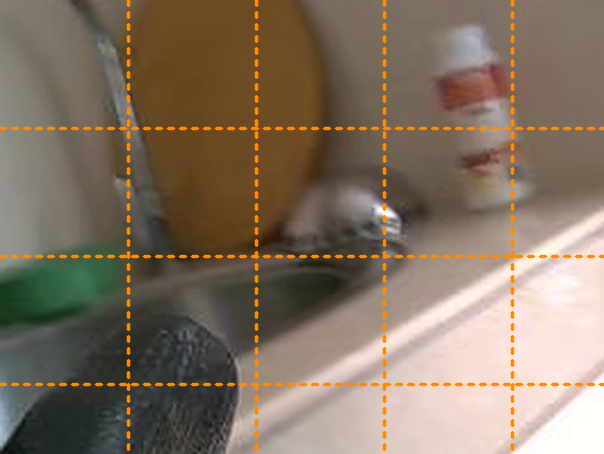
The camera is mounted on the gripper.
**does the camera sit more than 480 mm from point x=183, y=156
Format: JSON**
{"value": true}

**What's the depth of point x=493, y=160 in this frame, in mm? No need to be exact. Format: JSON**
{"value_mm": 683}

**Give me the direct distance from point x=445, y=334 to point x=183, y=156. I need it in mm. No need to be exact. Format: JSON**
{"value_mm": 566}

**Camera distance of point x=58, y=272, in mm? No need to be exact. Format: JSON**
{"value_mm": 823}

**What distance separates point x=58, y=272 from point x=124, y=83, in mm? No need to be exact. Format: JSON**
{"value_mm": 203}

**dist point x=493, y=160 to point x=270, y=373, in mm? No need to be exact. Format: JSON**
{"value_mm": 337}

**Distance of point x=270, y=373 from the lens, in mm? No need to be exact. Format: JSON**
{"value_mm": 407}

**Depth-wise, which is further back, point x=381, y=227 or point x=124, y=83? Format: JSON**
{"value": "point x=124, y=83"}

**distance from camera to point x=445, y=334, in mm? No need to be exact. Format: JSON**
{"value_mm": 423}

